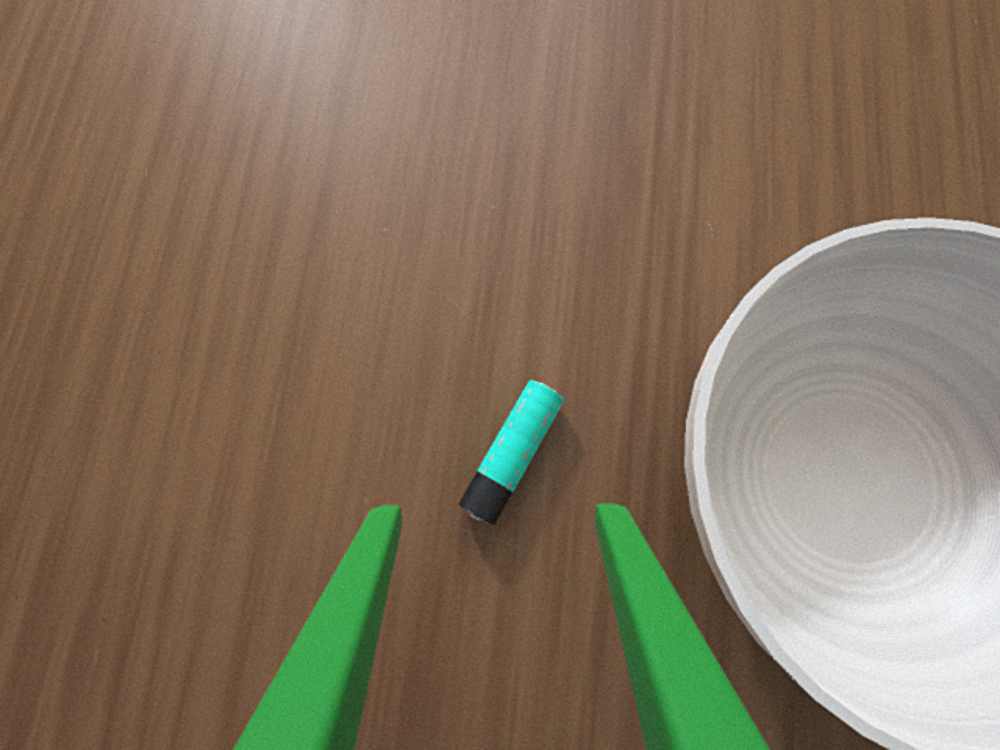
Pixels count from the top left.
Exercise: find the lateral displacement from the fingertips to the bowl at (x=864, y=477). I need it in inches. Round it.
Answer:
5 inches right
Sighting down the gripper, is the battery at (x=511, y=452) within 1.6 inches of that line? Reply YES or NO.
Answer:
YES
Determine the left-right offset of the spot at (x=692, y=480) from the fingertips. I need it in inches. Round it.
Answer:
2 inches right
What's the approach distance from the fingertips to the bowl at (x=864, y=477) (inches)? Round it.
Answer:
~3 inches
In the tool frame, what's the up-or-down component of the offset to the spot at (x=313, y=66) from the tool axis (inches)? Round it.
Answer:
4 inches up
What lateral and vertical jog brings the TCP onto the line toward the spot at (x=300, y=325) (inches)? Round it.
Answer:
3 inches left, 0 inches up
